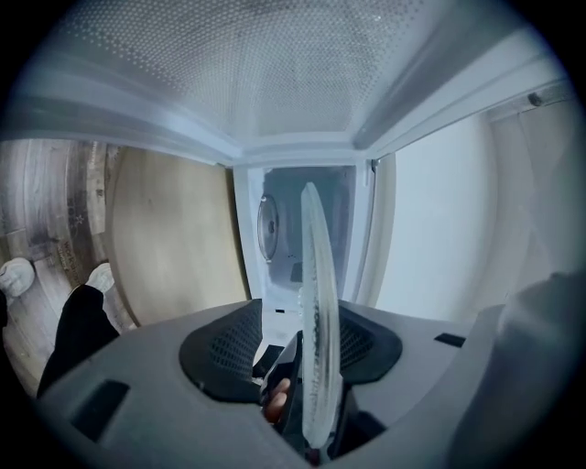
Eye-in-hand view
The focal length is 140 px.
[request] Tell me if point column 165, row 248 is nearer to the camera than 6.8 centimeters. Reply YES or NO.
[reply] NO
[request] Which is the more distant of point column 298, row 183 and point column 323, row 158?
[reply] point column 298, row 183
[request] Is point column 242, row 147 farther from the camera than point column 229, row 288, or is it the other way around?
[reply] point column 229, row 288
[request] What is the depth value of point column 326, row 116 in centimeters? Just the number.
[reply] 10
